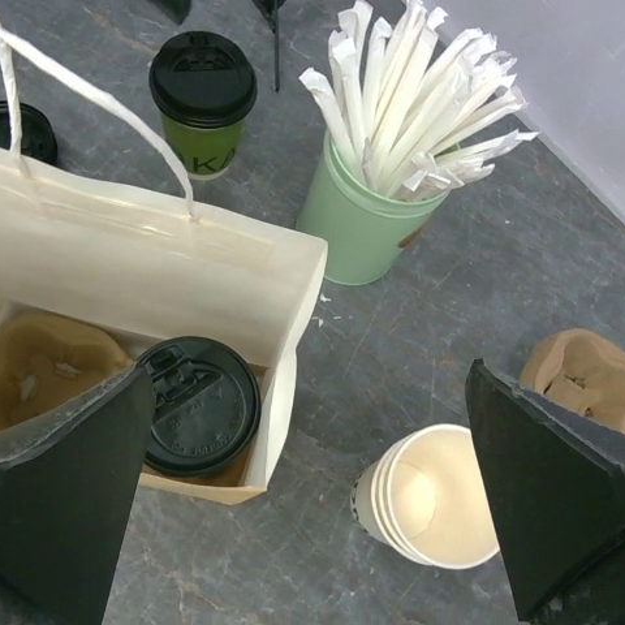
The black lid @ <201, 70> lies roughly 16 in from the fingertips.
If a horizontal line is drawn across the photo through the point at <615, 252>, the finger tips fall below it.
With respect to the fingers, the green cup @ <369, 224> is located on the right.
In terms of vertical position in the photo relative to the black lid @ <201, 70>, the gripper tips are further down.
